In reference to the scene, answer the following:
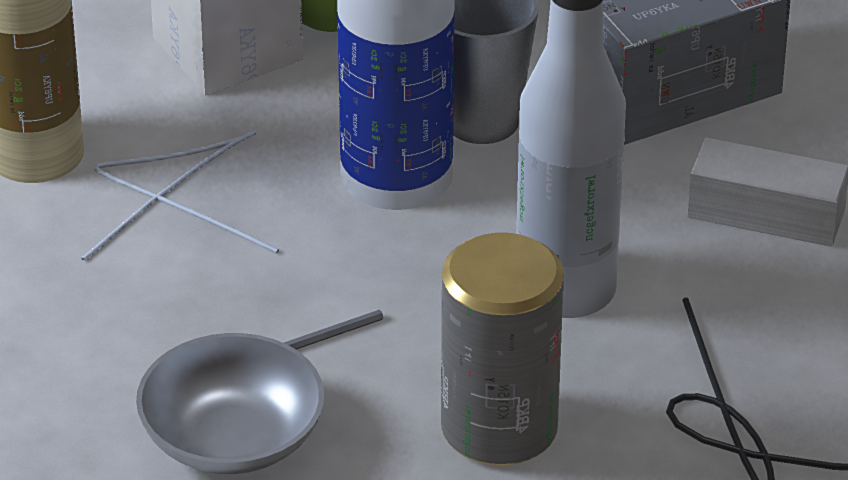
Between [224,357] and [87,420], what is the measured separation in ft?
0.28

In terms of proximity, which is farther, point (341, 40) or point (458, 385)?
point (341, 40)

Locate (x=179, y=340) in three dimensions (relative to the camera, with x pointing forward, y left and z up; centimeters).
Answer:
(195.9, 14.2, -5.8)

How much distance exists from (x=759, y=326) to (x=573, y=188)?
0.15 m

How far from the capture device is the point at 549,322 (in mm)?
1821

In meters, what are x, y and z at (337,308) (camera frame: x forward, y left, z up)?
(1.980, 0.051, -0.040)

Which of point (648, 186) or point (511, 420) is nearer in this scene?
point (511, 420)

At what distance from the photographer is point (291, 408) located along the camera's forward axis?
1.90 m

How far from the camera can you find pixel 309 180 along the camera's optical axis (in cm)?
206.8

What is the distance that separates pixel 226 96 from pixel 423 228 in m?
0.18

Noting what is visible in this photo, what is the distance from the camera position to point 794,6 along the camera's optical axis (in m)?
2.20

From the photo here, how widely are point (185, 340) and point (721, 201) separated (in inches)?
13.17

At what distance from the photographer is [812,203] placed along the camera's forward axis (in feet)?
6.58

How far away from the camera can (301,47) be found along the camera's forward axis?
2151 mm

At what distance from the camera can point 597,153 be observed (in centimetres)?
189.6

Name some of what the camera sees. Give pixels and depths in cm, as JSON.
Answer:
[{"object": "can", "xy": [501, 348], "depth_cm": 181.8}, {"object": "cup", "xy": [491, 66], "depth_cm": 204.6}]

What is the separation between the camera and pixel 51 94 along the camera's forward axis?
202.7 centimetres

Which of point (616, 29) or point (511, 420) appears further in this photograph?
point (616, 29)
